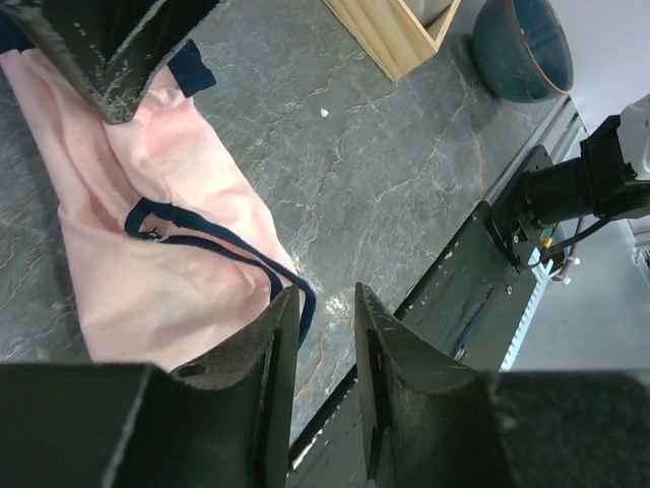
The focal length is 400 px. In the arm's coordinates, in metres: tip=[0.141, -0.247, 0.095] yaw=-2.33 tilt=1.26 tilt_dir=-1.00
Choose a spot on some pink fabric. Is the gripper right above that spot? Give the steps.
Pink fabric: at (156, 302)
Where the gripper would land: (232, 318)
Error right in the image ≈ -0.040 m
Error up in the image ≈ 0.005 m
Image right, in the arm's axes = (cos(yaw), sin(yaw)) = (cos(-2.33), sin(-2.33)) = (-0.688, -0.725)
Image up, in the arm's axes = (-sin(yaw), cos(yaw)) = (0.725, -0.688)
Move = error right × image right + error up × image up = -0.040 × (-0.688, -0.725) + 0.005 × (0.725, -0.688) = (0.031, 0.026) m
Target = tip + move = (0.141, -0.247) + (0.031, 0.026) = (0.172, -0.221) m
Distance to move = √(0.031² + 0.026²) = 0.040 m
Lined up (within 0.02 m)? 0.040 ≥ 0.02, so no
